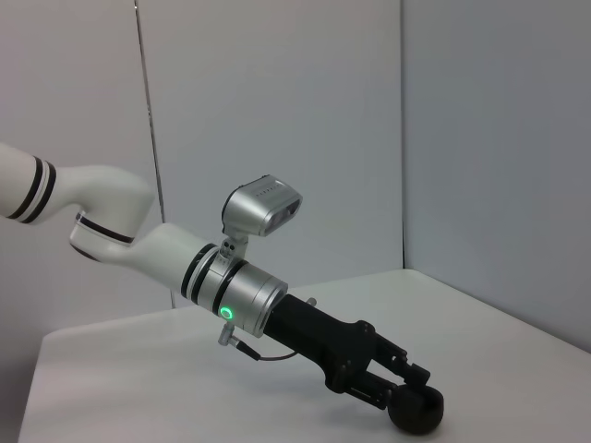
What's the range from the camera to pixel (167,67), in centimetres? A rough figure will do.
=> 76
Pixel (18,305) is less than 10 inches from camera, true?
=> No.
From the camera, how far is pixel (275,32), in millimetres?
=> 807
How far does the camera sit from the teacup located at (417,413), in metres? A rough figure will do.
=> 0.48
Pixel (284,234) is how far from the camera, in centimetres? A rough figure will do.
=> 88
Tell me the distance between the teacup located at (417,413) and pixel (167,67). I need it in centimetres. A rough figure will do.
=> 55
